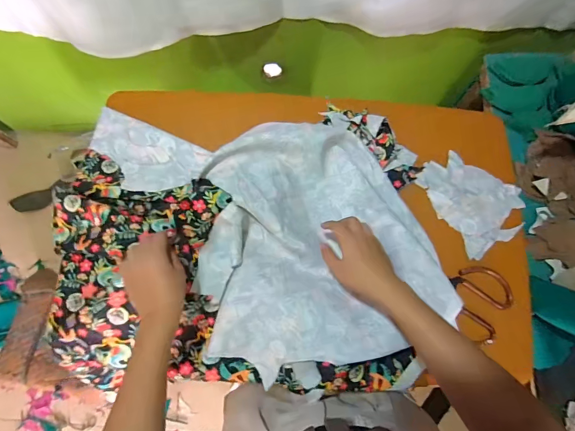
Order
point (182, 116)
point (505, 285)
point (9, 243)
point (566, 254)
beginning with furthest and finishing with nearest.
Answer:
point (9, 243) → point (182, 116) → point (566, 254) → point (505, 285)

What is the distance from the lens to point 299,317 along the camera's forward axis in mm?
490

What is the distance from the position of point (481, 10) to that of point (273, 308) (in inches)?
28.07

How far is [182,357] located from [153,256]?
0.184 meters

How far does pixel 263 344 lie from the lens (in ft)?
1.660

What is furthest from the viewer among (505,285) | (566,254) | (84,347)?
(566,254)

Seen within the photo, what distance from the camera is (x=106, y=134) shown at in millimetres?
603

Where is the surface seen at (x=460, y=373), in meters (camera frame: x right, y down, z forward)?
(0.180, 0.165, 0.359)

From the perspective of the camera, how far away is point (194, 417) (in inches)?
44.88

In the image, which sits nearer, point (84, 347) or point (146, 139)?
point (84, 347)

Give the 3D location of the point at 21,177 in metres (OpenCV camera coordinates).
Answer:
(-1.021, -0.147, 1.323)

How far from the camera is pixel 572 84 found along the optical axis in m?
0.720

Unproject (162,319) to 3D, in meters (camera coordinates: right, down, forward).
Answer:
(-0.147, 0.122, 0.407)

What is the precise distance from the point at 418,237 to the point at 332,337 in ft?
0.687

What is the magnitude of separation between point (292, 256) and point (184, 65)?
26.80 inches

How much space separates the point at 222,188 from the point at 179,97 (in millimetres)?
495

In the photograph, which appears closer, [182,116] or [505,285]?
[505,285]

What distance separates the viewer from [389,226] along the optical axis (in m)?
0.543

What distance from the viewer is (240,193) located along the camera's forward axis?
50.5 centimetres

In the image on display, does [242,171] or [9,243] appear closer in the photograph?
[242,171]

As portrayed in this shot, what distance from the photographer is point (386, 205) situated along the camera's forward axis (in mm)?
556

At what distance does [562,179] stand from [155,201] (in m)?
0.771

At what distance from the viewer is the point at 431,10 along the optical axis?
2.368 ft
